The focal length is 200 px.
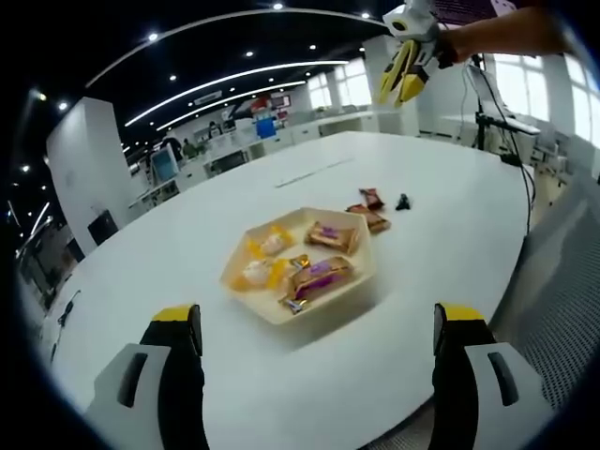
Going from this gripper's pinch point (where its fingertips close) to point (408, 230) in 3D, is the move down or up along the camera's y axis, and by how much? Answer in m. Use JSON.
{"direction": "up", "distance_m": 0.039}

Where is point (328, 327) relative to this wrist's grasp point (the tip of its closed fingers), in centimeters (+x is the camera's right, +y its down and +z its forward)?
(1.8, 6.0, 6.5)

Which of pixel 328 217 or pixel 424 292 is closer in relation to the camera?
pixel 424 292

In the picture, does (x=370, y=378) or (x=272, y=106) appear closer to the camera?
(x=370, y=378)

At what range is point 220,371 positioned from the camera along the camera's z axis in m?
0.153

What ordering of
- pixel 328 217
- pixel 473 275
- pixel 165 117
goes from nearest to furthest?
pixel 473 275
pixel 328 217
pixel 165 117

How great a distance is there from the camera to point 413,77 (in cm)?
20.4

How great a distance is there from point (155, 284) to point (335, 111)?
508.2 cm

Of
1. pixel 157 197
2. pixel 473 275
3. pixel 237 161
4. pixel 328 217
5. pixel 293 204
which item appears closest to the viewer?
pixel 473 275

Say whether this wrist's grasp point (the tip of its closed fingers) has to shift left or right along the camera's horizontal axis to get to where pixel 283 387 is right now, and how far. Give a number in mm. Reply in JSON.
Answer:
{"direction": "left", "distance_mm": 26}

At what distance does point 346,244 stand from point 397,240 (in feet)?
0.265

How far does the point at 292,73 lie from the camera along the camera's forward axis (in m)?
4.951

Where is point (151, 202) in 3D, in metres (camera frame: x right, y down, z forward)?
(-2.290, -0.297, 2.089)

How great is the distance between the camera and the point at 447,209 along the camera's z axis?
12.22 inches

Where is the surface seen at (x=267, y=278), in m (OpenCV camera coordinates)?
(-0.059, 0.072, 0.243)

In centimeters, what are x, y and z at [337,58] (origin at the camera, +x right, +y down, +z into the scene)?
(66.1, -465.6, 414.7)

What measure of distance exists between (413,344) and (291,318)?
0.409 feet

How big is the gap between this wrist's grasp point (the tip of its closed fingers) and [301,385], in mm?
101

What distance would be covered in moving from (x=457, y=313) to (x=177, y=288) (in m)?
0.385

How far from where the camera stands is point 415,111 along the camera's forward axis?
326.1cm

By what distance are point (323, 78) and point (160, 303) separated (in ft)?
22.256

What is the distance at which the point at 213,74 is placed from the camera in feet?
10.808

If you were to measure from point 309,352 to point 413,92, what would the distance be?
0.362 metres

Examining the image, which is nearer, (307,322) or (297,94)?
(307,322)

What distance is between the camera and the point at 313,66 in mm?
4686

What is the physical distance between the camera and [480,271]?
0.184 meters

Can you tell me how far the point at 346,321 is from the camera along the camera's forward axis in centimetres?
19.1
